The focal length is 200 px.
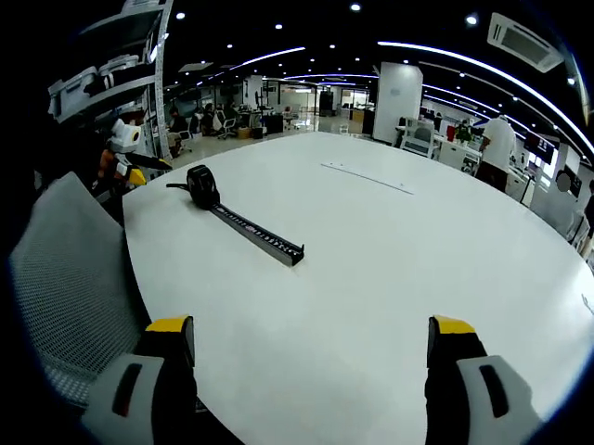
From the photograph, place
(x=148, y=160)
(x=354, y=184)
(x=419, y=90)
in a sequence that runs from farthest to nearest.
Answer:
(x=419, y=90)
(x=354, y=184)
(x=148, y=160)

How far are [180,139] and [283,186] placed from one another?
4476 millimetres

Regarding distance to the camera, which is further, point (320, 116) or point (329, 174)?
point (320, 116)

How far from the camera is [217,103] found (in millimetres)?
5123

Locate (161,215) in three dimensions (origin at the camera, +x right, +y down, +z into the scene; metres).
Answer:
(-0.329, -0.027, 0.365)

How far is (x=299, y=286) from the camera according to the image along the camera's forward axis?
24.3 cm

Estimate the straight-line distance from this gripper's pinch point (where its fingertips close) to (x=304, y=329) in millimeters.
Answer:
85

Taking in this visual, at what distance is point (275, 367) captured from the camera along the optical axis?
15.7cm

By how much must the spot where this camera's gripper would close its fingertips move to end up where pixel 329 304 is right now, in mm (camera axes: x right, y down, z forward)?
(26, 31, 96)

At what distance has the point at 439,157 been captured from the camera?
2502 mm

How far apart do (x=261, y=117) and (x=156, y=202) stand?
495.7 cm

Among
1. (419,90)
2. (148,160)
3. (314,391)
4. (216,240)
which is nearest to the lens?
(314,391)

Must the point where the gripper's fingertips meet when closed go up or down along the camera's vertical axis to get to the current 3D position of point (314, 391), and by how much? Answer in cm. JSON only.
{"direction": "down", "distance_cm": 9.3}

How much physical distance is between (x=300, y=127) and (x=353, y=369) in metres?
5.720

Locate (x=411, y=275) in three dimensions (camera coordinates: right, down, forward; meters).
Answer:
(0.160, 0.072, 0.256)

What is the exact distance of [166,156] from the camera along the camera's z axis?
91.1cm

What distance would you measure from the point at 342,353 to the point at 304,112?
671.2 centimetres

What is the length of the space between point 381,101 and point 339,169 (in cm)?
535.2

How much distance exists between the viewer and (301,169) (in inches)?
22.98

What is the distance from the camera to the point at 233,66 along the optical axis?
4.635 m

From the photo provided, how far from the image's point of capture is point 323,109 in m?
5.715

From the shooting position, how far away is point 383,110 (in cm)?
441.0

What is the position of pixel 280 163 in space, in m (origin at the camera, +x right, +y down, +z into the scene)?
(-0.077, -0.212, 0.627)

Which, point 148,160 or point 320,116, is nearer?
point 148,160

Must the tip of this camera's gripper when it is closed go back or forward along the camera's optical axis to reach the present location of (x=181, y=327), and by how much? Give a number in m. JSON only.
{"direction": "back", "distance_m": 0.045}

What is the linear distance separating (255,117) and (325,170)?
485.2 cm
